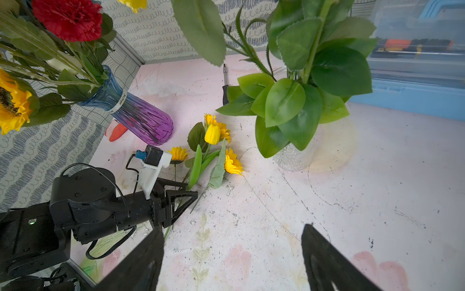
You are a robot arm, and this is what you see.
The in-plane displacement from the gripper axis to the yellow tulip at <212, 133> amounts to 4 cm to the left and 6 cm down.
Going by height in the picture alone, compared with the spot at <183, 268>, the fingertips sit higher.
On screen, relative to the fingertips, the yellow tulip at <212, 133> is higher.
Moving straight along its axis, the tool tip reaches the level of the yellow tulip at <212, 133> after 28 cm.
